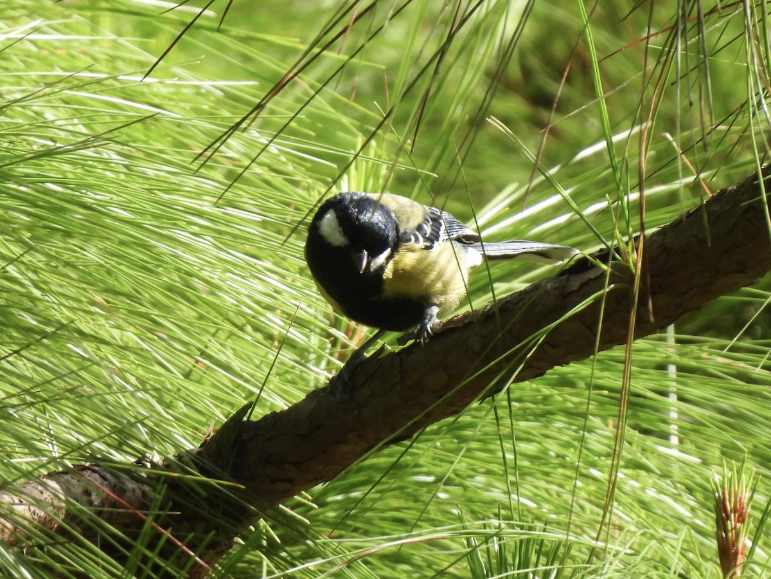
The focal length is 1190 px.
Query: Would you mind estimating how wide the bird at column 401, row 258 is?
Result: 5.2 cm
